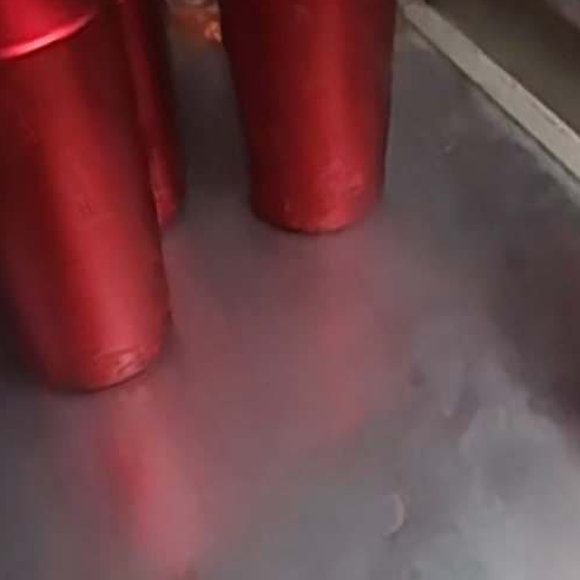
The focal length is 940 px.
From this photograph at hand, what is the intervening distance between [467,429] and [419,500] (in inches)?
1.72

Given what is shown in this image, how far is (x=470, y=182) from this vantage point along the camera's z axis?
0.546m

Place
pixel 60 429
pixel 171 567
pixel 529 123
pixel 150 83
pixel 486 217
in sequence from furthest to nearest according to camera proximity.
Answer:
pixel 529 123, pixel 486 217, pixel 150 83, pixel 60 429, pixel 171 567

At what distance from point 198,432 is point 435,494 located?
110 mm

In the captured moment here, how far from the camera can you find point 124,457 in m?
0.417

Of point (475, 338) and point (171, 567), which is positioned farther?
point (475, 338)

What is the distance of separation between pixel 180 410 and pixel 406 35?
13.51 inches

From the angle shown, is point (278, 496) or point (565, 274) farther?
point (565, 274)

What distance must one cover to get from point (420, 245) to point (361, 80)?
0.319 feet

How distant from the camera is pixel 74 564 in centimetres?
38.4

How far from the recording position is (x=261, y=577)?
1.238 feet

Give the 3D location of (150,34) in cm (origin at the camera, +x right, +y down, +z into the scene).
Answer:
(-6.8, -12.6, 47.0)

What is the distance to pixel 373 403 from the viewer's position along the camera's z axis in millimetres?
434

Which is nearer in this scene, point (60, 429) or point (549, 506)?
point (549, 506)

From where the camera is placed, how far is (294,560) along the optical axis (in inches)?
15.03

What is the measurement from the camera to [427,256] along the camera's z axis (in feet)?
1.648

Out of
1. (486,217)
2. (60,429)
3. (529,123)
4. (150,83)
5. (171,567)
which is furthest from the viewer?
(529,123)

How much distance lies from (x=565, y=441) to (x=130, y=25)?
10.93 inches

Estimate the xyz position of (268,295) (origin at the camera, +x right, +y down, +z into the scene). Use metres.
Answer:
(-0.011, 0.003, 0.484)

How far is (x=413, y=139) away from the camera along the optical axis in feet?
1.881

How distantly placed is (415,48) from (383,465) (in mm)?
345

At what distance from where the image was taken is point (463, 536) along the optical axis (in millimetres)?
382

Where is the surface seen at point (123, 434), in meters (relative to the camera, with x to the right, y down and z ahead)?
(-0.074, 0.064, 0.427)
